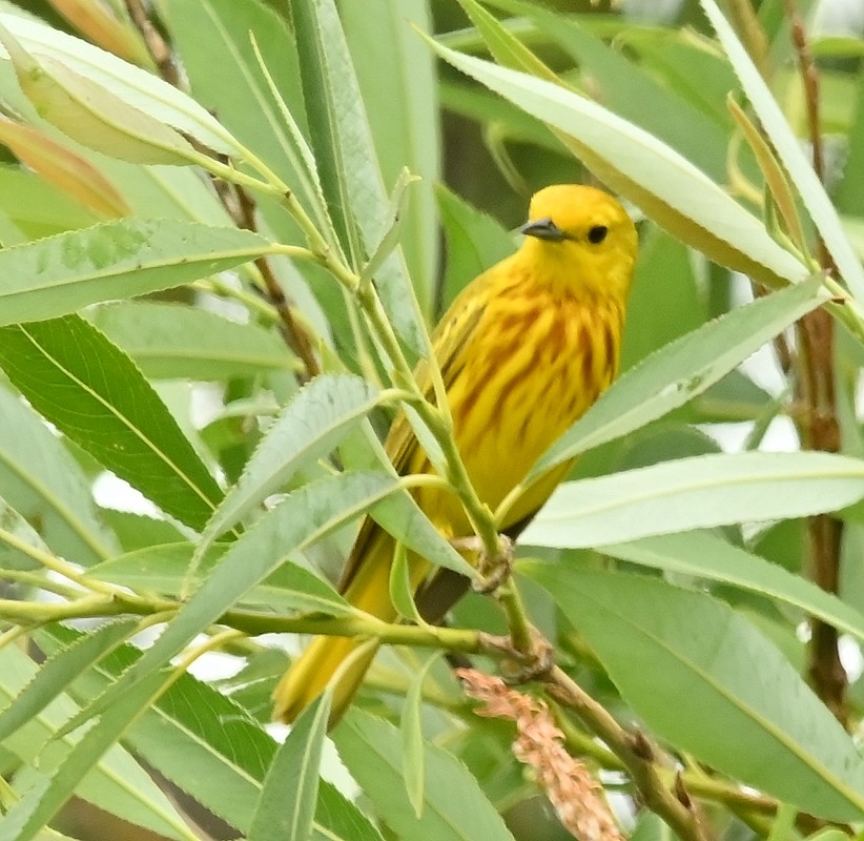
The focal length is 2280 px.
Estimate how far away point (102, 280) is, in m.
0.395
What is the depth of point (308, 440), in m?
0.378
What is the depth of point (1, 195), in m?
0.592
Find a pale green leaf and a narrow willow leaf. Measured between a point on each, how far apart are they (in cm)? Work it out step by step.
Pale green leaf: at (683, 371), depth ~ 40.5 cm
Narrow willow leaf: at (645, 171), depth ~ 43.3 cm
Difference in the image plane ~ 3.9 cm
Depth difference = 43.3 - 40.5 = 2.8 cm
Distance = sqrt(difference in the image plane**2 + depth difference**2) = sqrt(3.9**2 + 2.8**2) = 4.8 cm
